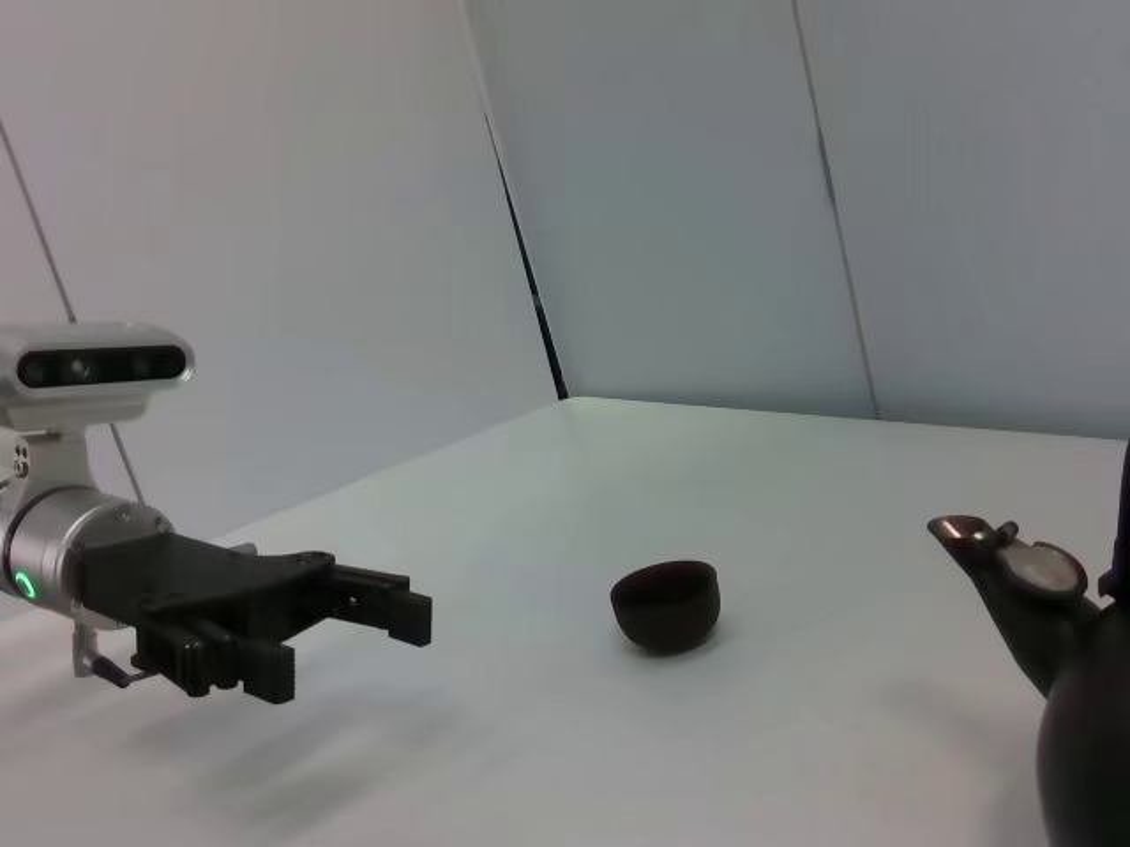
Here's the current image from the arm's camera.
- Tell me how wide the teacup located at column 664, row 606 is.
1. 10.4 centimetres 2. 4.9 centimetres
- 2
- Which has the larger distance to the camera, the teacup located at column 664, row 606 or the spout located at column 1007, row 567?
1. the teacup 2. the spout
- 1
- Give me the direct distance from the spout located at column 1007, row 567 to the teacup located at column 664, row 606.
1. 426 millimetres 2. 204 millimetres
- 2
